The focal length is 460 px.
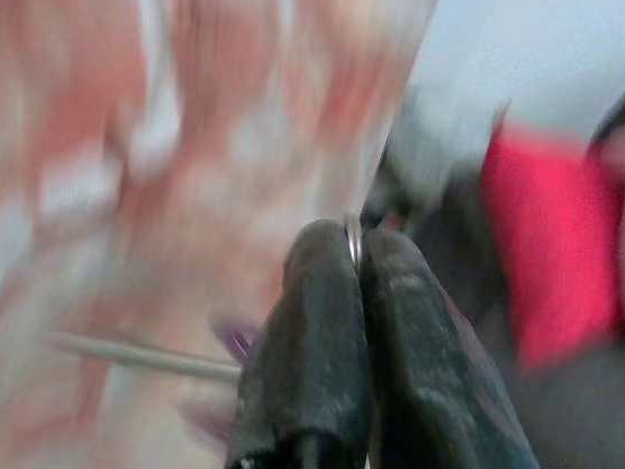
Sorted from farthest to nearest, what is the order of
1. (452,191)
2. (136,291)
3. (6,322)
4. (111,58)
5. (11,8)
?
(452,191)
(136,291)
(6,322)
(111,58)
(11,8)

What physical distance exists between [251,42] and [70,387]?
160 mm

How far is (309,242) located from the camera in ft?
0.28

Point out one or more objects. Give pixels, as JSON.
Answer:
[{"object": "thin metal key ring", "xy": [353, 234]}]

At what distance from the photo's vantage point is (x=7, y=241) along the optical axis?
0.14 metres

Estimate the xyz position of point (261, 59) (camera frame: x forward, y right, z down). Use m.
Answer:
(0.157, -0.018, -0.061)

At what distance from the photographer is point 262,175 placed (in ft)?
0.63

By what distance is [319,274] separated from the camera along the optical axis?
69mm

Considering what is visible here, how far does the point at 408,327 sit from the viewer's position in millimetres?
61

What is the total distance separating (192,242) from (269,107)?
0.208 ft

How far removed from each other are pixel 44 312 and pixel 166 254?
0.153 feet

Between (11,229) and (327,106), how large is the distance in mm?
123

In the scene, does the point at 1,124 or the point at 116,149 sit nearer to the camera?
the point at 1,124

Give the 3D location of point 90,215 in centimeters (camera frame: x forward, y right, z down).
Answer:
(15.0, -7.3, -0.6)

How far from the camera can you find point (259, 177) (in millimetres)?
192

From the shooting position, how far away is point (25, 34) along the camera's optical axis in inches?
4.31

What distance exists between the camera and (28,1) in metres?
0.11

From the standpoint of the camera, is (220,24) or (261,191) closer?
(220,24)
